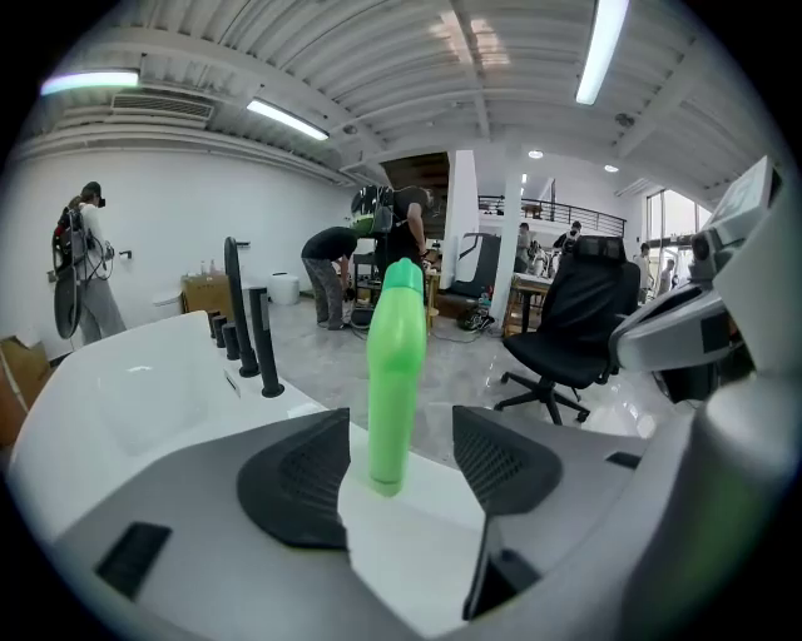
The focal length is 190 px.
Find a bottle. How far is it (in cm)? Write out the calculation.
Position in the image: (396, 337)
Opposite edges: (369, 375), (417, 378)
Span in the image = sqrt((417 - 369)^2 + (378 - 375)^2) = 48 px
Actual span ≈ 3.3 cm
Distance = focal length * actual span / span in the image = 190 * 3.3 / 48 = 13.1 cm
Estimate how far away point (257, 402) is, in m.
0.28
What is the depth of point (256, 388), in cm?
30.4
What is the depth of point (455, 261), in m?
2.99
